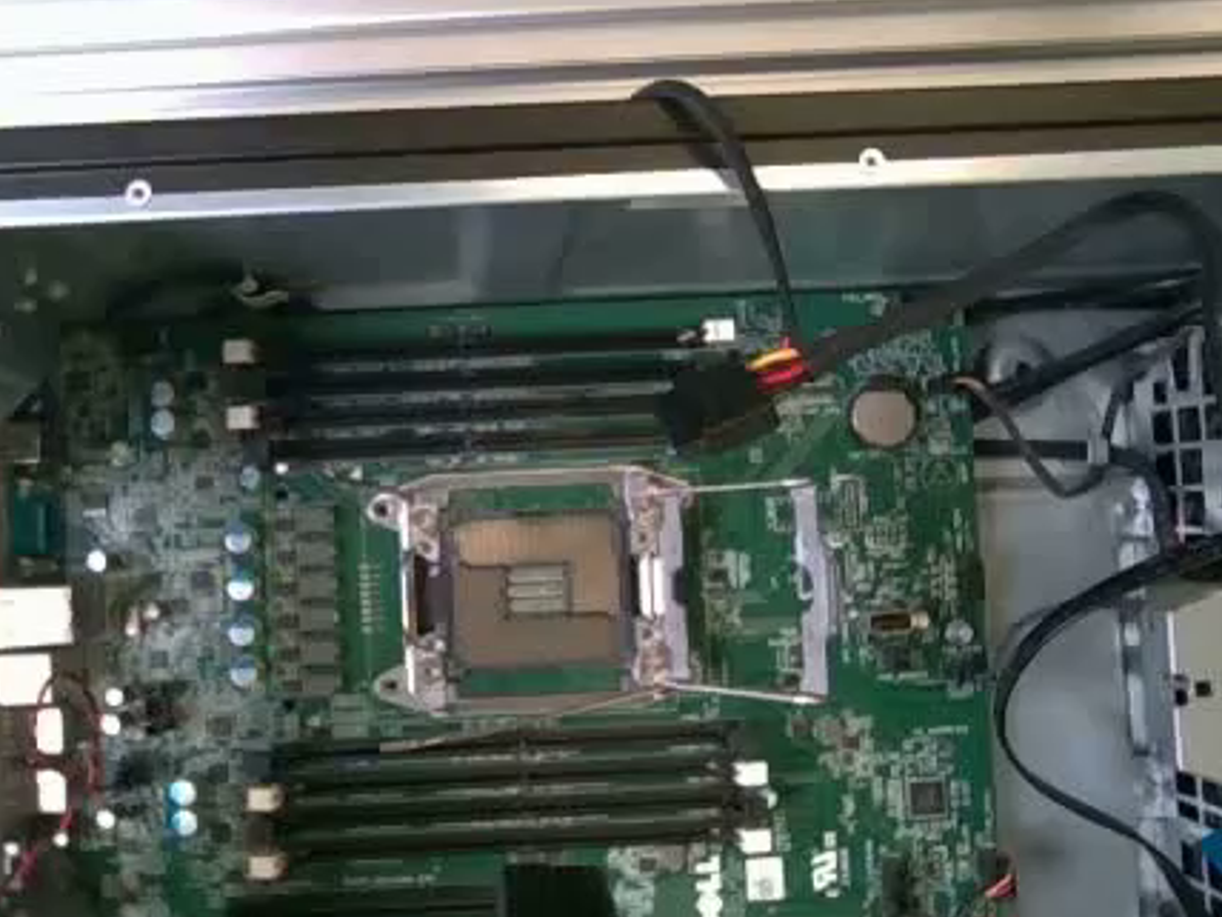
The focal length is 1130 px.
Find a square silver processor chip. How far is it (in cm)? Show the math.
Location: (543, 569)
Edge pixels: (403, 596), (674, 587)
Span in the image = sqrt((674 - 403)^2 + (596 - 587)^2) = 271 px
Real span: about 8.6 cm
Depth = focal length * real span / span in the image = 1130 * 8.6 / 271 = 35.9 cm
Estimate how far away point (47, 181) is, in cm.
21.1
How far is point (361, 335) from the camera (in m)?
0.363
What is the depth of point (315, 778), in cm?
35.4
